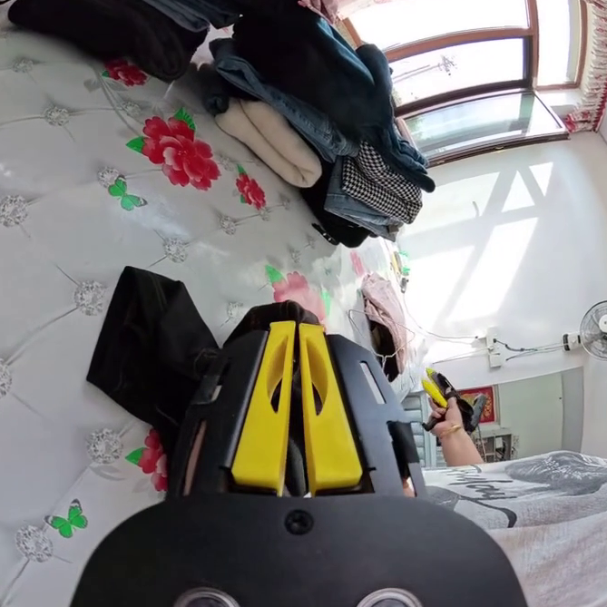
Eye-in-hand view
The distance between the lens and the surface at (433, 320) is 77.3 inches.
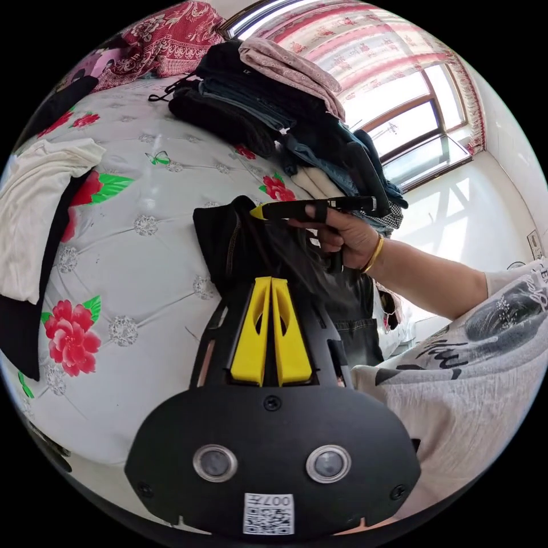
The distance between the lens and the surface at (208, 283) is 8.3 inches.
